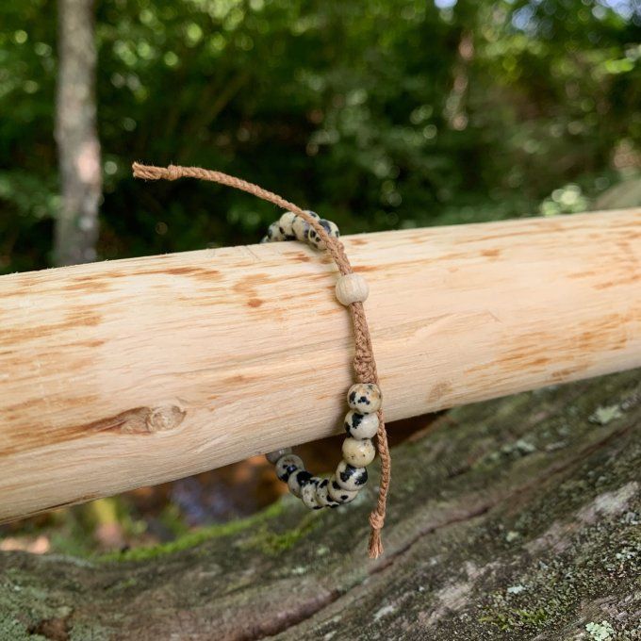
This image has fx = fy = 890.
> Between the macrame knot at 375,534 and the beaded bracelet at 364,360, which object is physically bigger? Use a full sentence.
Setting the beaded bracelet at 364,360 against the macrame knot at 375,534, the bigger one is the beaded bracelet.
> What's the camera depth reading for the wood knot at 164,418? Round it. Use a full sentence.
The distance between the lens and the wood knot at 164,418 is 0.19 metres.
